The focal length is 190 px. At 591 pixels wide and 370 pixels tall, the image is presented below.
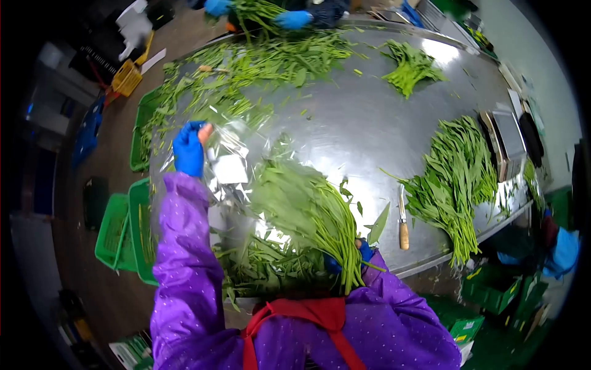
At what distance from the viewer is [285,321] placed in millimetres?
245

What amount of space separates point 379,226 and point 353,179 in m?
0.17

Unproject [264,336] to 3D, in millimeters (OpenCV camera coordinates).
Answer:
(-48, 220, 212)

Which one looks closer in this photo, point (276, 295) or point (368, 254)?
point (368, 254)

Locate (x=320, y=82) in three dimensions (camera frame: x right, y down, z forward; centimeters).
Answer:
(8.3, -36.8, 59.8)

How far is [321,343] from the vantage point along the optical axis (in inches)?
7.56

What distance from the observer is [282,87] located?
1.989 ft

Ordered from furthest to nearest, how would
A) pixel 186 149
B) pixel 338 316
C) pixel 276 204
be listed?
pixel 276 204, pixel 186 149, pixel 338 316

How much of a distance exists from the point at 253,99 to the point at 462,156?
77.4 cm

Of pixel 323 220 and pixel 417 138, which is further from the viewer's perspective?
pixel 417 138

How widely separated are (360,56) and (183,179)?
749 mm

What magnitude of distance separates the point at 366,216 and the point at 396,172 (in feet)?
0.57

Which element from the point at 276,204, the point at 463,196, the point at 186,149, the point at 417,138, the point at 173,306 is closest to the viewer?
the point at 173,306

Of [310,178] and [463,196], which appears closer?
[310,178]

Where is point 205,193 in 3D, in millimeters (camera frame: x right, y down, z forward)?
(-169, 13, 320)

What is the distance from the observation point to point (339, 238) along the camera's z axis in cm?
36.3

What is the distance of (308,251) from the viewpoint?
1.674 ft

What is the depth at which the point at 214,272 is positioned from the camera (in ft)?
1.05

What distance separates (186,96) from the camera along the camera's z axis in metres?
0.63

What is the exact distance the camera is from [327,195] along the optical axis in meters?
0.36

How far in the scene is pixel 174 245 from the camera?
264 millimetres

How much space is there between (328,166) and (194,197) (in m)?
0.39

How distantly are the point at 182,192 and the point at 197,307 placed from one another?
0.20 m
